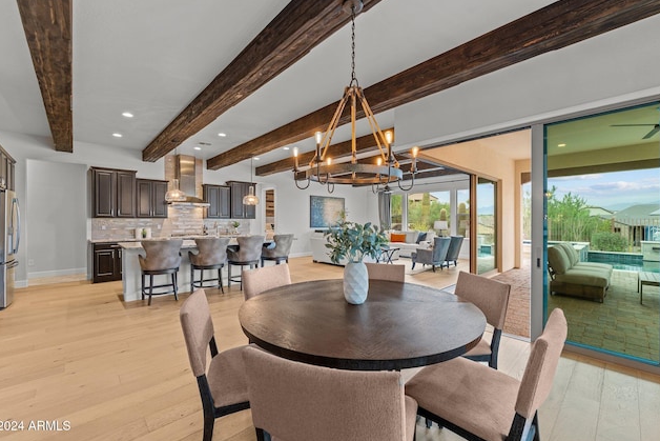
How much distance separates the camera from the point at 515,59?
8.03ft

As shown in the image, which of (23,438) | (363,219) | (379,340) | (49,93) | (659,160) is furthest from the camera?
(363,219)

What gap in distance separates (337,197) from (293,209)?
2140 mm

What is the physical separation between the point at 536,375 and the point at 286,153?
669 cm

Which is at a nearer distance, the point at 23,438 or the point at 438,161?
the point at 23,438

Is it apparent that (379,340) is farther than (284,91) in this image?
No

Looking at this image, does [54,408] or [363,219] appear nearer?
[54,408]

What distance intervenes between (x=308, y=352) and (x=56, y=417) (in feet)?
6.80

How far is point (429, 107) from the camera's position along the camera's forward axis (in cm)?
374

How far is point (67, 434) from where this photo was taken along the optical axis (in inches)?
72.0

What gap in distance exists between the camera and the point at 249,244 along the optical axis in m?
5.05

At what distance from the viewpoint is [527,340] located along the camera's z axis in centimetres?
314

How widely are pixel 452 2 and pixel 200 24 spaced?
74.3 inches

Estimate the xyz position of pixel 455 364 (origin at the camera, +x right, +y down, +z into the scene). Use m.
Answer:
(0.68, 0.78, 1.61)

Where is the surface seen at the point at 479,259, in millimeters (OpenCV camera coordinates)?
(2867, 748, 5690)

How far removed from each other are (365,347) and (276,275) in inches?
59.1

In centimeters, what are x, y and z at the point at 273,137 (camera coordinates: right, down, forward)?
(-97, -143, 515)

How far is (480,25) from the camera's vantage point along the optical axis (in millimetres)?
2332

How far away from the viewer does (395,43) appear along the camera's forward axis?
255 cm

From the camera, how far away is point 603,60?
2.46 m

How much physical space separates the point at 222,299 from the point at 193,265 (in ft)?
2.30

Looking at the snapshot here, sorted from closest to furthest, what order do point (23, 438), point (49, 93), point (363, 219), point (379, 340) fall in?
point (379, 340), point (23, 438), point (49, 93), point (363, 219)

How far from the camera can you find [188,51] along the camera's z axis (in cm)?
273
